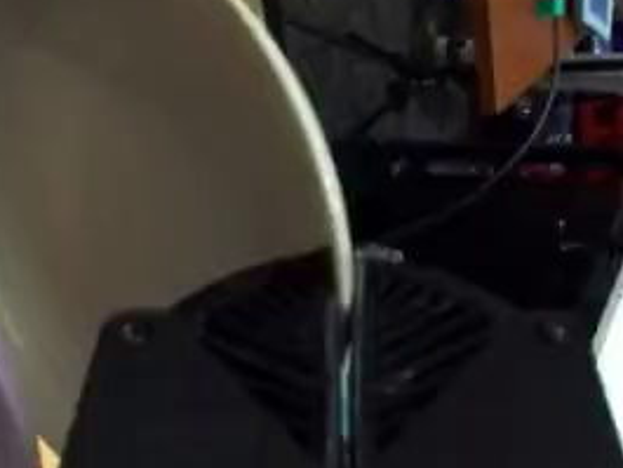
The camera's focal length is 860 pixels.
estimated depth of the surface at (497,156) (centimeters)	327
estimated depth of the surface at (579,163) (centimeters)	306
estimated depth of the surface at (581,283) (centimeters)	240
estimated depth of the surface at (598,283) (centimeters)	229
